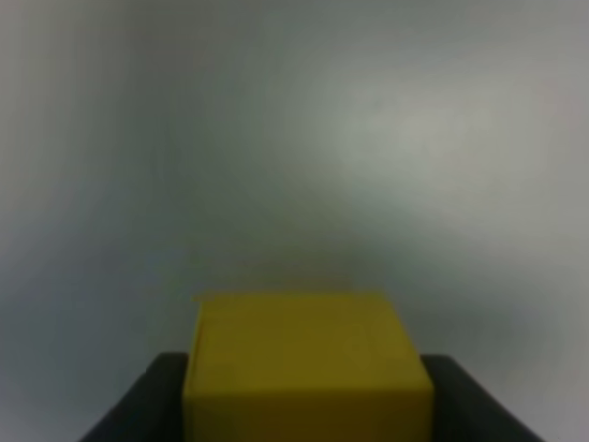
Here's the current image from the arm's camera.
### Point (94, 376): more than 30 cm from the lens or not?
Nope.

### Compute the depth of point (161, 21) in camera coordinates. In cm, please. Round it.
14 cm.

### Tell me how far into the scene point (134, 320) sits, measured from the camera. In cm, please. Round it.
16 cm.

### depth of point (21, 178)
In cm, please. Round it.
15 cm.

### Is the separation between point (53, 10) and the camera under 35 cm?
Yep.

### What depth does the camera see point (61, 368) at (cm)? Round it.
16 cm.

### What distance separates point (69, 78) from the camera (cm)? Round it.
14 cm.

